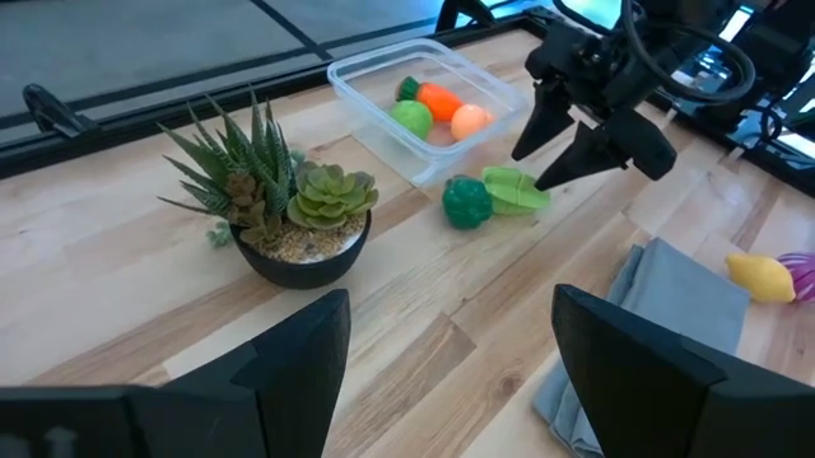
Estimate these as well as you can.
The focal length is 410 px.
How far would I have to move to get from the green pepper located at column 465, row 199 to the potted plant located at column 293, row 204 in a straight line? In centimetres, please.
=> 16 centimetres.
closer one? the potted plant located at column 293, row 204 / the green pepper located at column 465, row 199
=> The potted plant.
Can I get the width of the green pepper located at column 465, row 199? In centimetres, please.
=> 5 centimetres.
